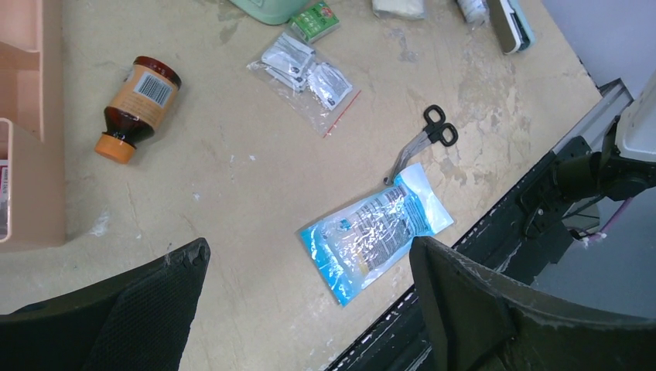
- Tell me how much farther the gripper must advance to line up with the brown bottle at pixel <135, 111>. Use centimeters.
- I'd say 16.7 cm.
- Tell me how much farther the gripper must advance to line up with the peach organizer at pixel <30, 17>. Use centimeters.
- I'd say 22.9 cm.
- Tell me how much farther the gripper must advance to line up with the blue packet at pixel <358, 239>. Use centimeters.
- I'd say 12.9 cm.
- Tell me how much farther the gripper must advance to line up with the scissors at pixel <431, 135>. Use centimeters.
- I'd say 27.7 cm.
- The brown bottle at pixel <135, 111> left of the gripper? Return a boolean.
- true
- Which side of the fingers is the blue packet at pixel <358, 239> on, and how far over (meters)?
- Around 0.037 m right.
